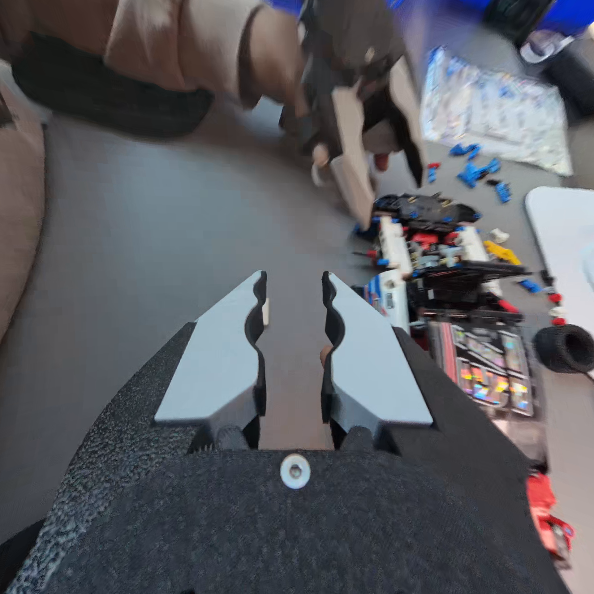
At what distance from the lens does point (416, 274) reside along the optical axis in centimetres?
19.1

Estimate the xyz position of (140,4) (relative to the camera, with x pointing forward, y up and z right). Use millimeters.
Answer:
(201, 235, -126)

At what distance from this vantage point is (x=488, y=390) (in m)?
0.150

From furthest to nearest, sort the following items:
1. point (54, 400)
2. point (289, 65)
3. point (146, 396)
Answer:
point (289, 65), point (54, 400), point (146, 396)

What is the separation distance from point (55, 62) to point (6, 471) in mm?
355

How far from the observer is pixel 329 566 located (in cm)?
3.9

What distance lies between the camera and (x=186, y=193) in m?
0.243

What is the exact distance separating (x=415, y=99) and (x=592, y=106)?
0.357m

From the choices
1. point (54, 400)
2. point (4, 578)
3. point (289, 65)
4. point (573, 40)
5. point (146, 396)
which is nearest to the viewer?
point (146, 396)

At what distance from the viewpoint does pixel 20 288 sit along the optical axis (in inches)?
7.69

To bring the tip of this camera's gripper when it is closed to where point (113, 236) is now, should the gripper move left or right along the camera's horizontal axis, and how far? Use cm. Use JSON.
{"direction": "left", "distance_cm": 16.4}

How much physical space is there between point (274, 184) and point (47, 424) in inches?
10.64

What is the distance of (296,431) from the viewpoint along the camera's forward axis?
0.635 ft

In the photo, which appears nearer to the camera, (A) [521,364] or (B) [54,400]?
(A) [521,364]

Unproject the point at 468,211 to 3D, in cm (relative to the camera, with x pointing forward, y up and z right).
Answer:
(23.3, 8.0, 16.1)

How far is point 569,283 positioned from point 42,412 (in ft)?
1.593

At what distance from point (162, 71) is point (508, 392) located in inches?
15.03

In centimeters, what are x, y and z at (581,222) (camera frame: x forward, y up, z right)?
(28.9, 8.6, 32.9)

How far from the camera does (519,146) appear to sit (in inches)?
12.52

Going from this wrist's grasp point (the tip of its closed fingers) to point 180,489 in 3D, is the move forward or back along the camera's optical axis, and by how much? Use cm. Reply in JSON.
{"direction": "back", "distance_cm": 10.6}

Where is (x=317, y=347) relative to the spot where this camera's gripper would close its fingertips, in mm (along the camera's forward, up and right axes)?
(63, -58, 18)

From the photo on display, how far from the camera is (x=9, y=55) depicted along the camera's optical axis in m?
0.241

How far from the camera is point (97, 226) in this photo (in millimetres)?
223

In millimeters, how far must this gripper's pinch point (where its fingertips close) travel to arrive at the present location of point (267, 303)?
75

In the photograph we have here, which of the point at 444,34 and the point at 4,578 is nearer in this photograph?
the point at 4,578

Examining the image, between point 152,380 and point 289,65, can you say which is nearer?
point 152,380

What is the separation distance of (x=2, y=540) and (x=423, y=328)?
29.9cm
